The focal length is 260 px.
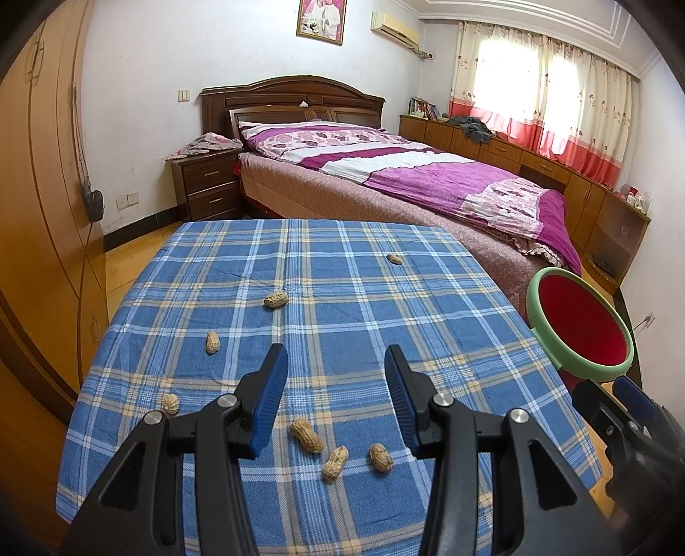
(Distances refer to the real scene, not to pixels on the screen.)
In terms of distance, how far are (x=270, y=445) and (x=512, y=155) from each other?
129.13 inches

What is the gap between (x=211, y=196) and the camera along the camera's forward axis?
59.64 inches

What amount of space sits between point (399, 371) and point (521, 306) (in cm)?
79.6

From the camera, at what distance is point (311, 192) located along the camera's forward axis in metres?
1.174

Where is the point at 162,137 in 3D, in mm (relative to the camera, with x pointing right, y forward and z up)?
(-1227, 1305, 1007)

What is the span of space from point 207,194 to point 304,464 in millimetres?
1717

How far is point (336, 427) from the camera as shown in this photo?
19.6cm

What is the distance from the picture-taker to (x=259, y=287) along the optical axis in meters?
0.332

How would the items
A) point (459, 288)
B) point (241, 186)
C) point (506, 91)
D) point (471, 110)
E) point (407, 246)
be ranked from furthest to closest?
point (471, 110), point (506, 91), point (241, 186), point (407, 246), point (459, 288)

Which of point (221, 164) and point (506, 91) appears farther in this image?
point (506, 91)

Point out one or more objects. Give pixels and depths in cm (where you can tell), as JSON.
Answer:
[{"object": "wooden wardrobe", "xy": [39, 214]}, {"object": "blue plaid tablecloth", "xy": [343, 308], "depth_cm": 31.4}, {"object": "nightstand", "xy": [208, 188], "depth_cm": 147.8}]

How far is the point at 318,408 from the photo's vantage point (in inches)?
8.20

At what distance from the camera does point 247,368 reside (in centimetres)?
23.3

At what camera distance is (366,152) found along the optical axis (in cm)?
154.6

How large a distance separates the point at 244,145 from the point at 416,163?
118.4 cm

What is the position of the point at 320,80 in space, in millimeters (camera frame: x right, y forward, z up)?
(-177, 1880, 1849)

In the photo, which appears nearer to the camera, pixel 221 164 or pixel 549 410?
pixel 549 410

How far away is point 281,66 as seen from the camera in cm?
161.6
